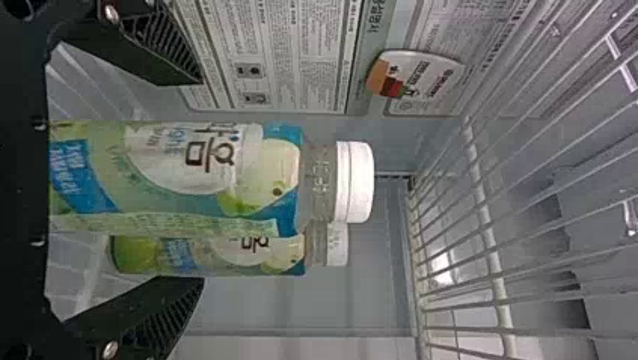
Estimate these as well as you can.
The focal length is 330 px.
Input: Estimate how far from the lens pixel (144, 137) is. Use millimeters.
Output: The depth is 141 millimeters.
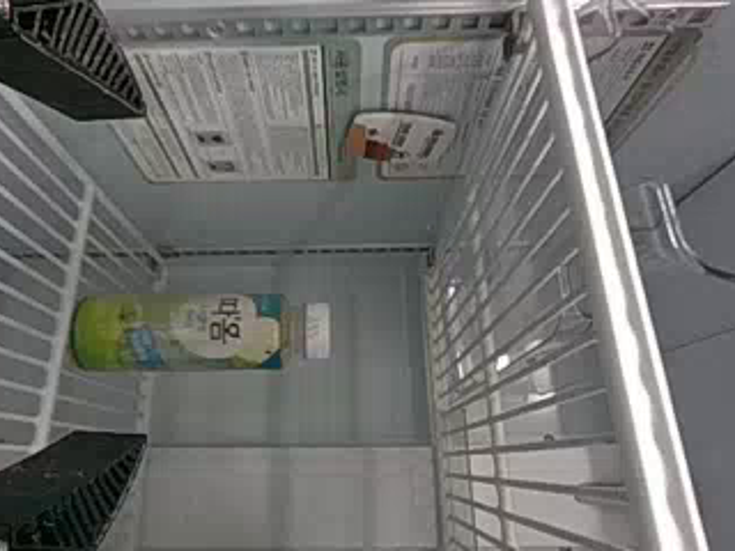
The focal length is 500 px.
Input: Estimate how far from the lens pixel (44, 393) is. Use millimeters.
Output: The depth is 302 millimeters.
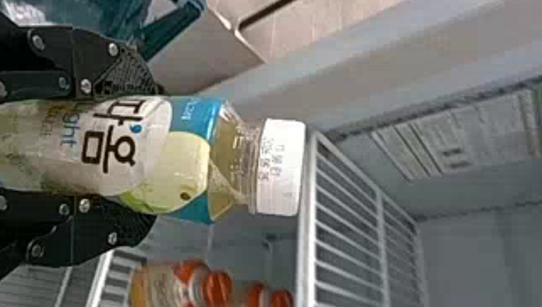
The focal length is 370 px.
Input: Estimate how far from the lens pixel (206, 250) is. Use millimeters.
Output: The depth is 641 millimeters.
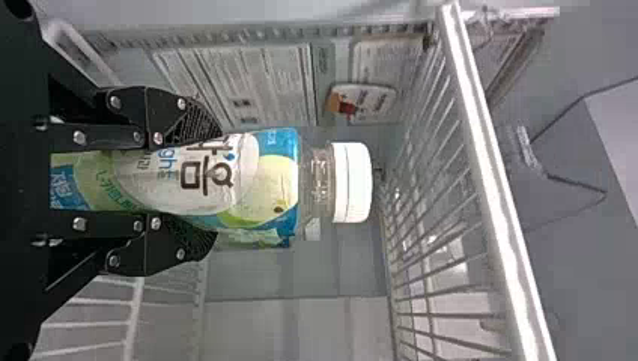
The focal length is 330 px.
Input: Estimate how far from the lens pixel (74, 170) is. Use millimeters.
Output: The depth is 154 millimeters.
